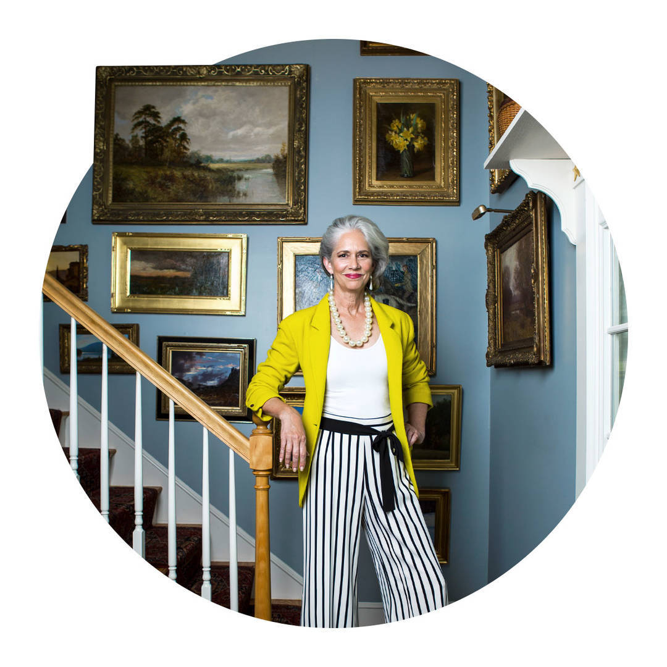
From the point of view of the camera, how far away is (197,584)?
2.43m

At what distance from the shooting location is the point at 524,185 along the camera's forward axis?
7.44 ft

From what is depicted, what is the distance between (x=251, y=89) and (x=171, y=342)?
1.34 meters

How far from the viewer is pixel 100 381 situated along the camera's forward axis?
2906 mm

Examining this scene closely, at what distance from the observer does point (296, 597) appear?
290 centimetres

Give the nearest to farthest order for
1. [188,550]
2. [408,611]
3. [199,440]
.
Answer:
[408,611], [188,550], [199,440]

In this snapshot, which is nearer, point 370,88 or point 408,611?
point 408,611

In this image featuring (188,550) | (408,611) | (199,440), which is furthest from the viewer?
(199,440)

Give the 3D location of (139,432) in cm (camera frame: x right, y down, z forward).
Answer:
(-64, 33, 190)

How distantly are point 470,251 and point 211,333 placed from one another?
4.51 feet

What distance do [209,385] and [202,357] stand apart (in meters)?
0.15

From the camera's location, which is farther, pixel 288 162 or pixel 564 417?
pixel 288 162

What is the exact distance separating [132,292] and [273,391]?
1.54m

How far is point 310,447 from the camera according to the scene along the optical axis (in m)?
1.70

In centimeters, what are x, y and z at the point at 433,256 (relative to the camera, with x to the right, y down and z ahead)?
(50, -38, 285)

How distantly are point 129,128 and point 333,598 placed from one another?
7.99 feet

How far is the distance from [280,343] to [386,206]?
1370 millimetres

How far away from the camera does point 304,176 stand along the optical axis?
9.38ft

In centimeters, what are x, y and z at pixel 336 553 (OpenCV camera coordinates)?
(1, 64, 165)

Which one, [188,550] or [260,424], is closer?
[260,424]

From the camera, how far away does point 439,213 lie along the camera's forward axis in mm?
2875

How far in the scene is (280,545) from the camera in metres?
2.92

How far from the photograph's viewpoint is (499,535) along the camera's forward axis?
8.70 feet
